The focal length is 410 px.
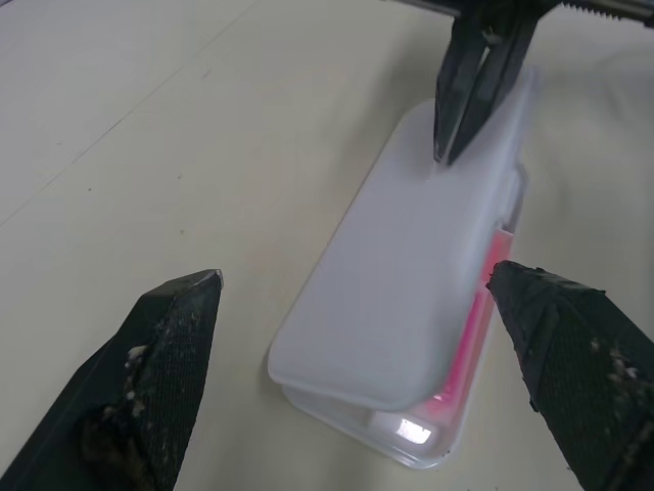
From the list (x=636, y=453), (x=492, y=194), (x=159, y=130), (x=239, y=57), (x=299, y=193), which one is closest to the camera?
(x=636, y=453)

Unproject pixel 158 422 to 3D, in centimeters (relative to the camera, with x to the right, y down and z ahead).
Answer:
(-2.7, 2.9, 6.5)

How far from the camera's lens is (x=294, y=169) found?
0.254 meters

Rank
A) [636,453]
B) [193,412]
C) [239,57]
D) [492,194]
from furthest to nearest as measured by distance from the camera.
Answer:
[239,57]
[492,194]
[193,412]
[636,453]

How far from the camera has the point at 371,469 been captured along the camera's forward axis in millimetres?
172

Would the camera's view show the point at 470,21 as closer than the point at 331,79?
Yes

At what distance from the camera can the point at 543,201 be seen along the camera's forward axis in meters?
0.258

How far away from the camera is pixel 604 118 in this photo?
0.301 meters

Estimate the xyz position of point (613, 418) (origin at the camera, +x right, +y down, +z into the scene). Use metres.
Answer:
(0.045, 0.027, 0.061)

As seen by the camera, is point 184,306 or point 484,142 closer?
point 184,306

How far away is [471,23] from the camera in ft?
0.529

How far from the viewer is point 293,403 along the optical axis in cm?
18.1

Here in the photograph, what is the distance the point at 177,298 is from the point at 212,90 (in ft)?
0.876

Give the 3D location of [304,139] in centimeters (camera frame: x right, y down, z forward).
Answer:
(-1.5, -7.2, 27.0)

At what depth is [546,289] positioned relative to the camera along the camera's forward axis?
0.079m

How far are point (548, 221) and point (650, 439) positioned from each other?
0.220m

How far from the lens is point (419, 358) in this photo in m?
0.127

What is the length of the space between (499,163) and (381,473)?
0.142 meters

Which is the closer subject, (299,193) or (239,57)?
(299,193)

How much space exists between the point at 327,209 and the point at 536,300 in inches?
6.39

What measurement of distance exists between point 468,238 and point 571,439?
0.287 feet

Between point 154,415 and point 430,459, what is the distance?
0.151m

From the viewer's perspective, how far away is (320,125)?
27.7 cm
